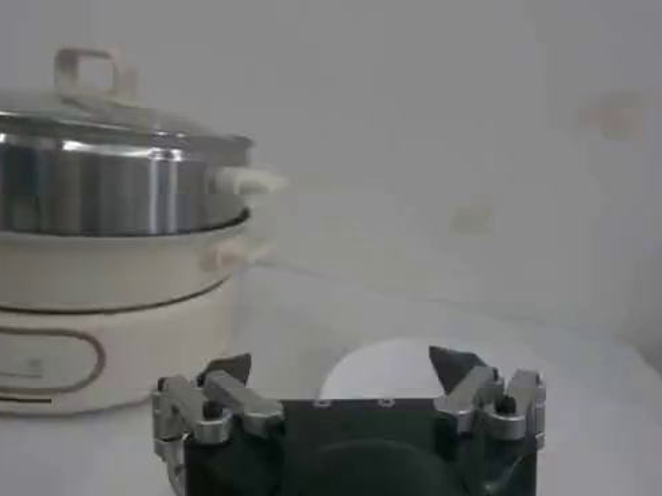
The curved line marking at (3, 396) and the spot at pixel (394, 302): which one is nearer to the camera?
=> It's the curved line marking at (3, 396).
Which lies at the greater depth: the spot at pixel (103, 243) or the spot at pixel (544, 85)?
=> It would be the spot at pixel (544, 85).
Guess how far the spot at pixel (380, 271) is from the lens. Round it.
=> Roughly 73 cm from the viewpoint.
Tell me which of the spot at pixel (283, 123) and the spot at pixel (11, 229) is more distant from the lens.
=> The spot at pixel (283, 123) is further away.
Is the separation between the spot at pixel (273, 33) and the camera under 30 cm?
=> No
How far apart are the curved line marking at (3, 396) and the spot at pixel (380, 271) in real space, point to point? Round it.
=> 53 cm
